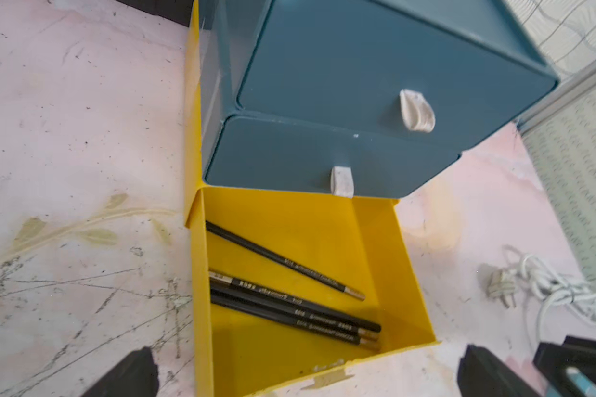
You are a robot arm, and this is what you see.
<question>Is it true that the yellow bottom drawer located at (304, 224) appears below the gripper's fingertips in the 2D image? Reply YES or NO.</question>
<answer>NO</answer>
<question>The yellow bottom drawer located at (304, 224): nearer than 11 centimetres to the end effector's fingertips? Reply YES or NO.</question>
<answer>NO</answer>
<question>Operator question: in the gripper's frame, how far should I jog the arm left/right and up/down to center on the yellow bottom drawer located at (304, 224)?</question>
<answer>0.4 centimetres left and 9.6 centimetres down</answer>
